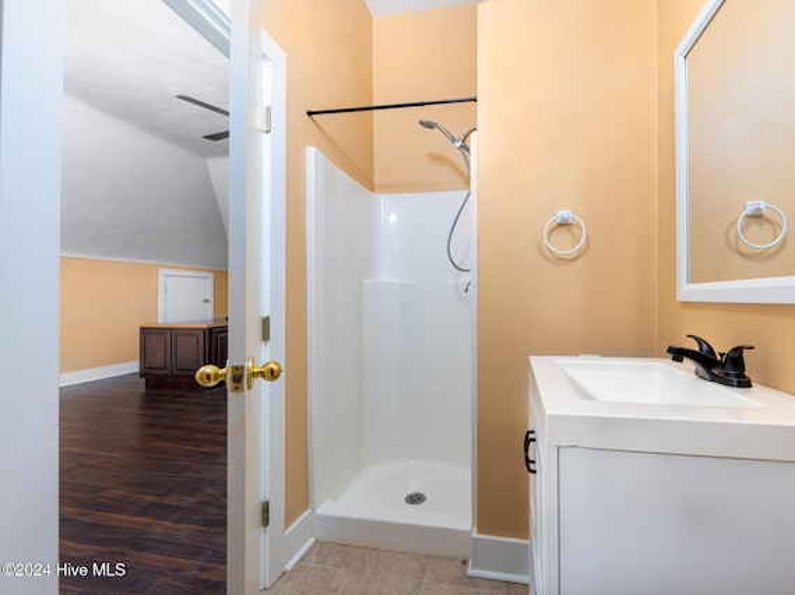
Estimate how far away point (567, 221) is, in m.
1.429
